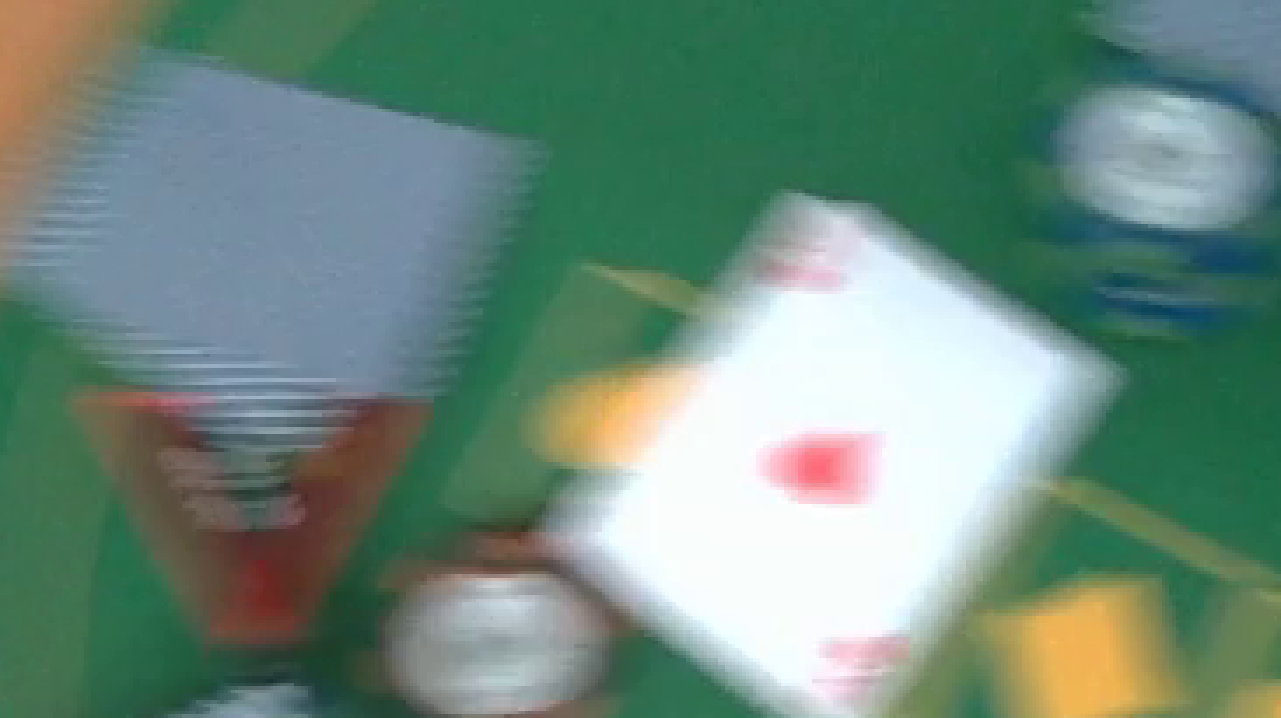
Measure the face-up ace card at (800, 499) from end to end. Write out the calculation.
Physical span ≈ 9.1 cm
Edge pixels: (692, 654), (960, 273)
Span in pixels = √((960 - 692)² + (654 - 273)²) = 466 px
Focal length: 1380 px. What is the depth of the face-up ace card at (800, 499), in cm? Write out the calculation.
Distance = focal length × physical span / span in pixels = 1380 × 9.1 / 466 = 26.9 cm
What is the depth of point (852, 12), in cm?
28.2
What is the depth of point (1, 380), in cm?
29.9
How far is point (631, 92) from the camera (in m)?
0.286
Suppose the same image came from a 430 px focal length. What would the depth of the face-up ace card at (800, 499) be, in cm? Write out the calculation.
Distance = focal length × physical span / span in pixels = 430 × 9.1 / 466 = 8.4 cm
